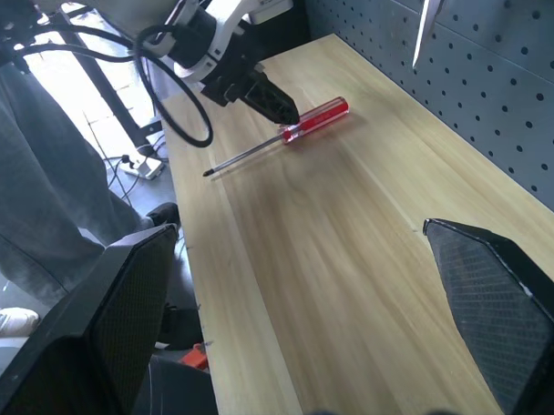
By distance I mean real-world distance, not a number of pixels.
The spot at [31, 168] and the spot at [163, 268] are 34.4 inches apart.
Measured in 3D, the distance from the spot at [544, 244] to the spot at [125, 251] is 12.8 inches.
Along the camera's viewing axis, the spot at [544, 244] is 11.4 inches out.
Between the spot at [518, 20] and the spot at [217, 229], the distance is 12.1 inches.
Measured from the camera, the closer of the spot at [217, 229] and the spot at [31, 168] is the spot at [217, 229].
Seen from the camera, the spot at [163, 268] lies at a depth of 3.6 inches.
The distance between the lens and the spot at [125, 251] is 3.1 inches.
